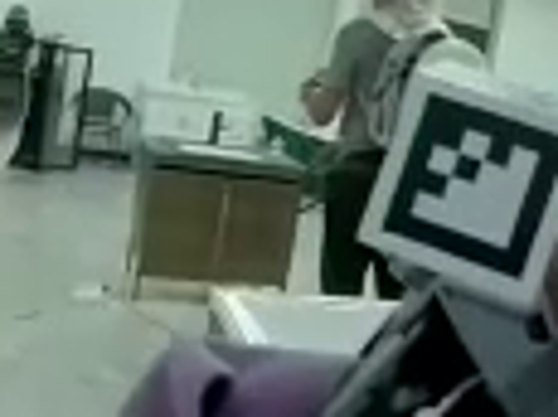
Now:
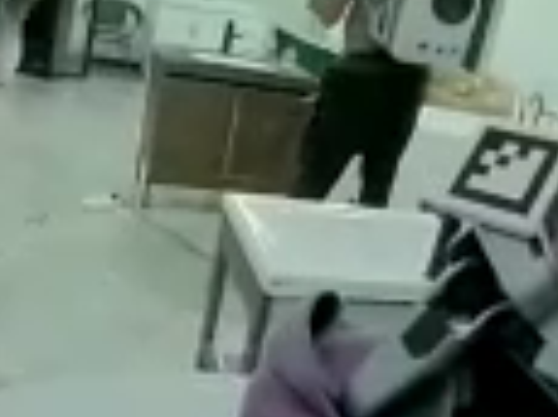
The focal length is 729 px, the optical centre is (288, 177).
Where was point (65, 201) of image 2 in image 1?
[56, 295]
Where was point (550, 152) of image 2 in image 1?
moved
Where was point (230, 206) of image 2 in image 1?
[219, 296]
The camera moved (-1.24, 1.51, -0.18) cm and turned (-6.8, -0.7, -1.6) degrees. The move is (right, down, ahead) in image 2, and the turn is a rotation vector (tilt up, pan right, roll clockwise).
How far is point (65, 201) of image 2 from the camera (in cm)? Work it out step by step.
Same point in image 1: (56, 295)
Lens distortion: too large to triangulate
Depth by eye ~ 333.2 cm
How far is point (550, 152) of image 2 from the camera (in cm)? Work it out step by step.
Same point in image 1: it moved, so can't triangulate
Depth by eye ~ 38.1 cm
